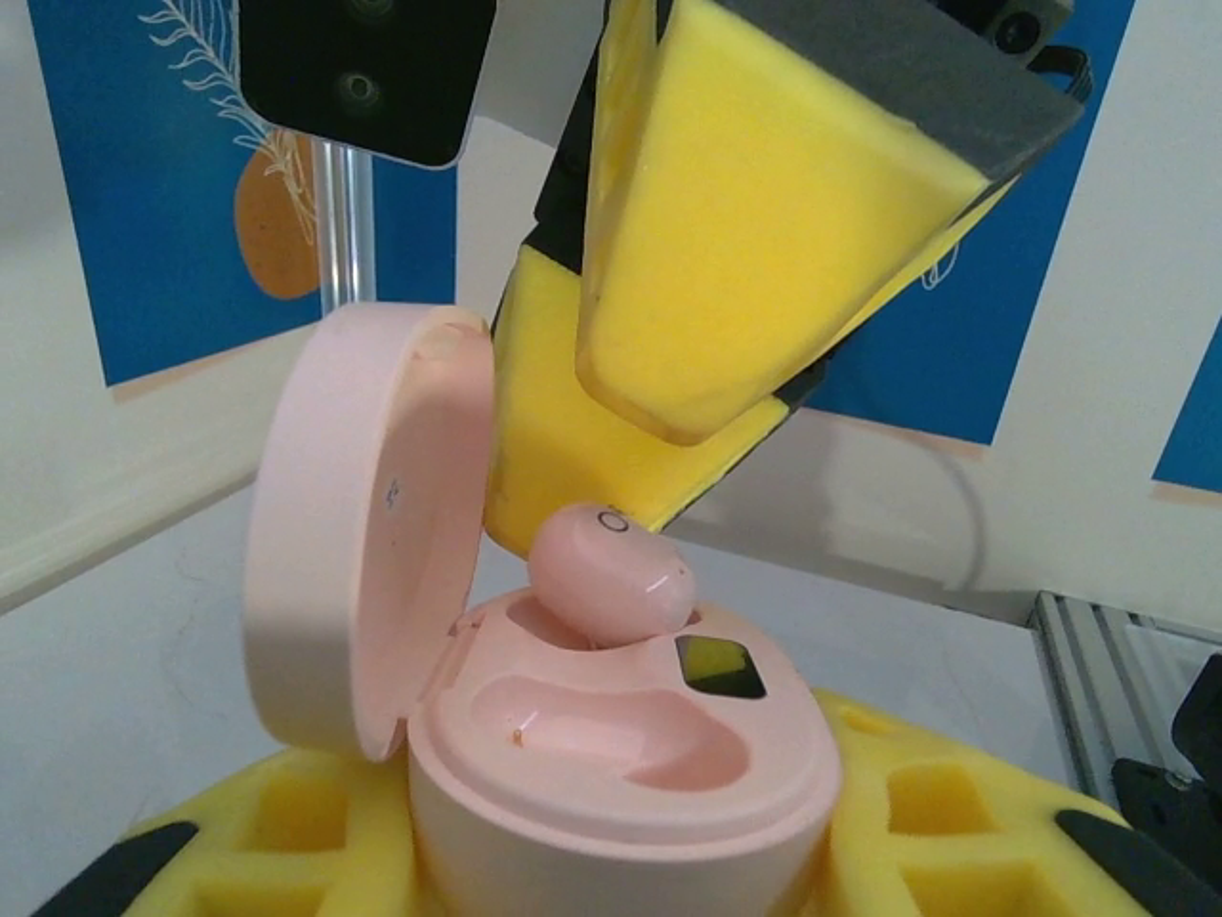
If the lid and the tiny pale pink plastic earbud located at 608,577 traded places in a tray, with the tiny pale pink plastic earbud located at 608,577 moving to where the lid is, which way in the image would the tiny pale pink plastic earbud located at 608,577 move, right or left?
left

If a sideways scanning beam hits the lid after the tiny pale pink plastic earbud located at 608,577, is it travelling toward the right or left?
left

